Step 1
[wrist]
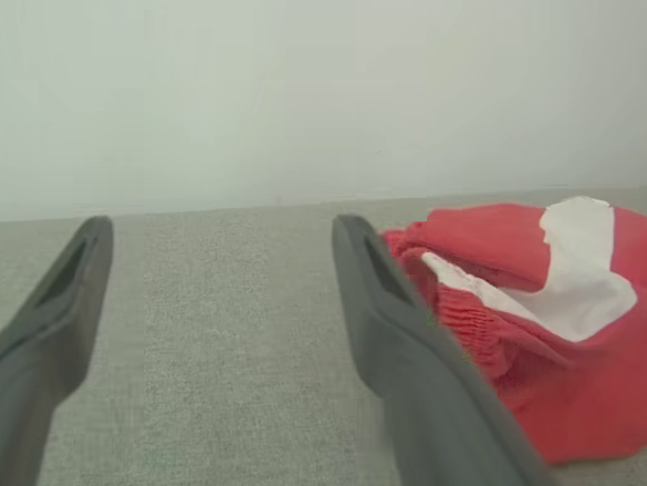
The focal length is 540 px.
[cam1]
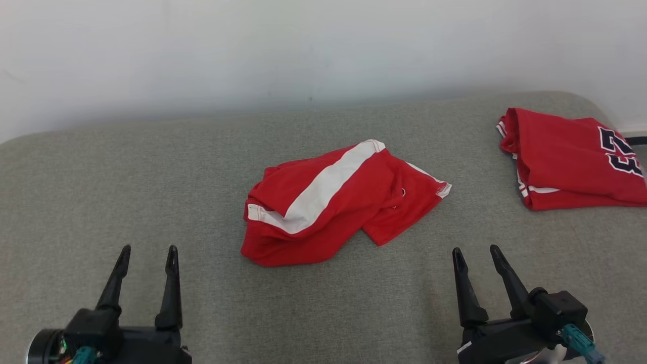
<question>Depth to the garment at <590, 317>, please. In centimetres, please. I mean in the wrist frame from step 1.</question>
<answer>25.8 centimetres</answer>
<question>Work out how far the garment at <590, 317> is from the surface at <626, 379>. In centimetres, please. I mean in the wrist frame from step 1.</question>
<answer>3.4 centimetres</answer>
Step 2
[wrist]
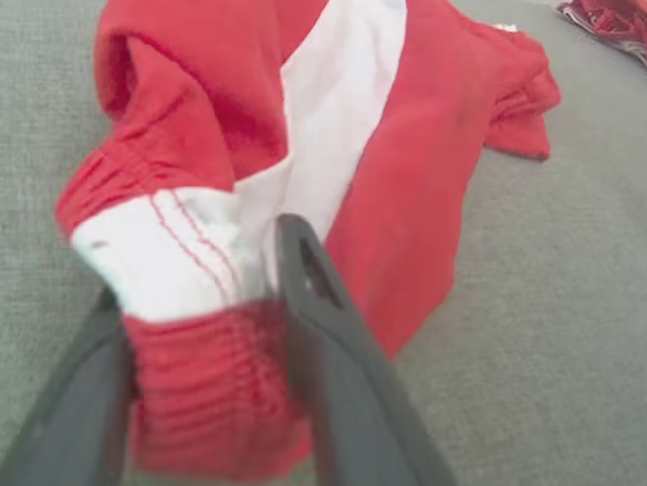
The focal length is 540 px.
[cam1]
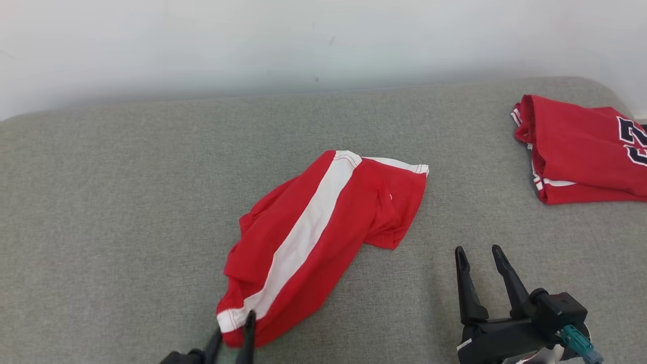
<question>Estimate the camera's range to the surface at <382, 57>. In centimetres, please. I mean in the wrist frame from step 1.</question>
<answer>61.3 centimetres</answer>
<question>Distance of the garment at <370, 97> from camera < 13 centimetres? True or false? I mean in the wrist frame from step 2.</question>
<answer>false</answer>
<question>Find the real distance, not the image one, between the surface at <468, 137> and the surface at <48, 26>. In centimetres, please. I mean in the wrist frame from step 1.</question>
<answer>49.8 centimetres</answer>
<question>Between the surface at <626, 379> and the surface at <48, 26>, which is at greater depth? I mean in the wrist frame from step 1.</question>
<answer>the surface at <48, 26></answer>
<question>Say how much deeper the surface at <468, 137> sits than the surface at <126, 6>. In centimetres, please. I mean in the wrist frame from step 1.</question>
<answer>18.7 centimetres</answer>
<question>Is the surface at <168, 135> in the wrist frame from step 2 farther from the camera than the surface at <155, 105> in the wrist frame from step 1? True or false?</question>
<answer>false</answer>
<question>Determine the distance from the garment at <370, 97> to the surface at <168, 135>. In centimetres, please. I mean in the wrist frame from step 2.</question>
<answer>11.3 centimetres</answer>
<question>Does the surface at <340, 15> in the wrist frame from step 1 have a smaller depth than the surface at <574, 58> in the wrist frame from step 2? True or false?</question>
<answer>false</answer>
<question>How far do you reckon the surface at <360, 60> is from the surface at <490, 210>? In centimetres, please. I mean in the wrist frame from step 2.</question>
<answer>8.9 centimetres</answer>
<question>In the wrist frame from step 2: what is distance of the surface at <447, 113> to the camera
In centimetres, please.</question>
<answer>20.2 centimetres</answer>
